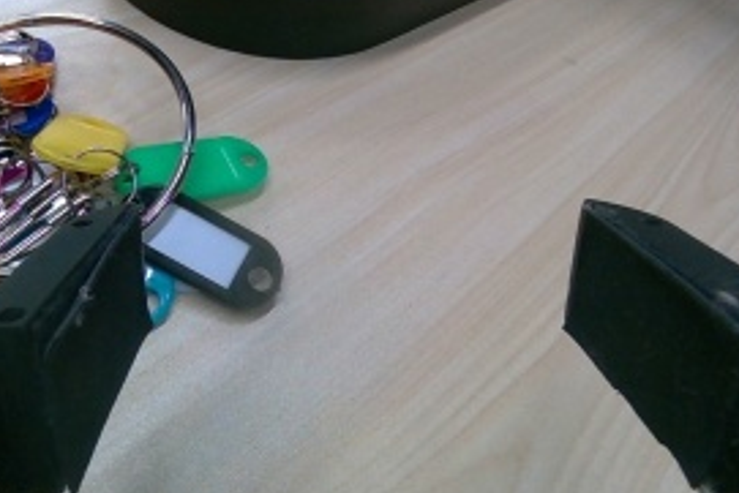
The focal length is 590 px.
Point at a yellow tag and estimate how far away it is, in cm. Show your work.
Pixel: (80, 142)
Opposite edges: (38, 133), (123, 154)
Apparent size = √((123 - 38)² + (154 - 133)²) = 88 px
True size ≈ 2.3 cm
Depth = focal length × true size / apparent size = 590 × 2.3 / 88 = 15.4 cm
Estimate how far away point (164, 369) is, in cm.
14.7
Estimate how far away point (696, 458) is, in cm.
7.0
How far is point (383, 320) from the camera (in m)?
0.168
